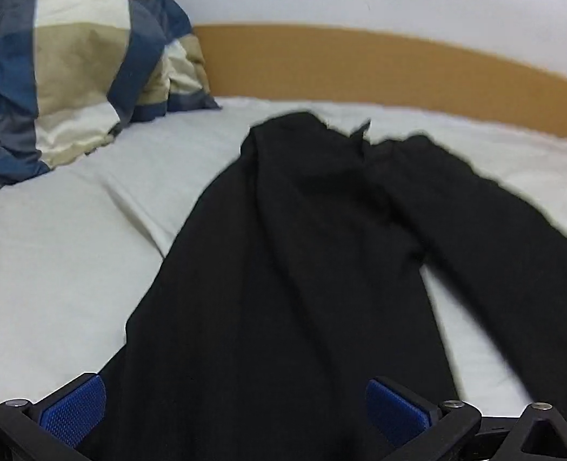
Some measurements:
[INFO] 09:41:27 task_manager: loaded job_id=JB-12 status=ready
**What is the range offset of the surface at 269,183 behind the surface at 247,232? (in cm) Format: JSON**
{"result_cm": 7.9}

**Has the surface at 187,307 got more than 10 centimeters of space between it and the camera? Format: JSON**
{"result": true}

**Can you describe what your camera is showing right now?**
A black garment is spread on a white sheet, with a blue and cream patterned fabric item at the upper left, a tan board along the back, and my gripper's blue-padded fingers at the bottom.

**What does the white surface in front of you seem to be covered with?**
It seems to be covered with white fabric, like a bed sheet.

**What distance separates the bed at 2,274 from the camera? (in cm) Format: JSON**
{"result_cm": 28.2}

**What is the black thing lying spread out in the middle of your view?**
It looks like a black garment, perhaps a long-sleeved top.

**camera distance: the spot at 283,285 less than the surface at 9,170? Format: JSON**
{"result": true}

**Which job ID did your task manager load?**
The job ID loaded was JB-12.

